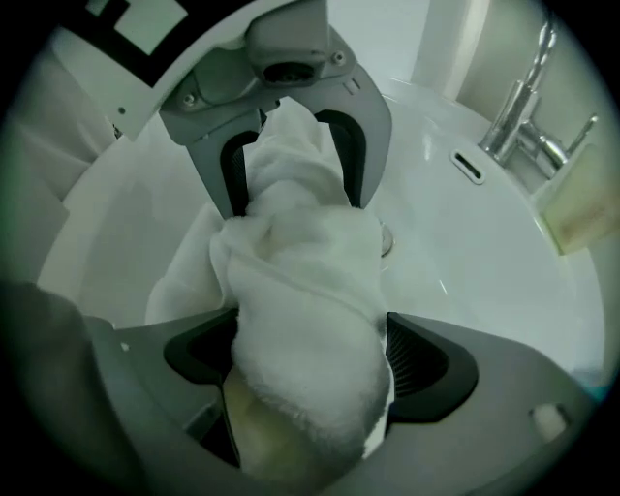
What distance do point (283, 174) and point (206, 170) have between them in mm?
54

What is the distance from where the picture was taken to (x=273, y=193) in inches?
3.80

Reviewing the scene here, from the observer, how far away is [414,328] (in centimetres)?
5.0

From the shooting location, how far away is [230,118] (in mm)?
50

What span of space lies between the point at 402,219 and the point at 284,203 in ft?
0.565

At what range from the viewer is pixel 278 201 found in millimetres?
95

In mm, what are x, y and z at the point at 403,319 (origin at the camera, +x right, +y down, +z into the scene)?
(47, 38, 62)

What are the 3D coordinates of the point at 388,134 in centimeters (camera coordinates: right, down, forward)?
(4.5, -6.3, 6.7)

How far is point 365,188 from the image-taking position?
10.2cm

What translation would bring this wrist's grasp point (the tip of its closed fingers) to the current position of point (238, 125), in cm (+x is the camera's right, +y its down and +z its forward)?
(-2.7, -10.9, -5.3)

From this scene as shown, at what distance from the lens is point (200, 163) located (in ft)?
0.204

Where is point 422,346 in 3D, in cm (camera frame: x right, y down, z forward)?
(4.2, 3.9, 4.0)

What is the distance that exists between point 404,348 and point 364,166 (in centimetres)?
10.3

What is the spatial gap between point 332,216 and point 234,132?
6.8 cm

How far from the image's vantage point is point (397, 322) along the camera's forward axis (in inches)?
2.39

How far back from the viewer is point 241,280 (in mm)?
62

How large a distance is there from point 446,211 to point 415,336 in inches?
8.55

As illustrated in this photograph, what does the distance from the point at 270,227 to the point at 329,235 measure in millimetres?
36

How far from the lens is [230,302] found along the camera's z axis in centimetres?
6.7
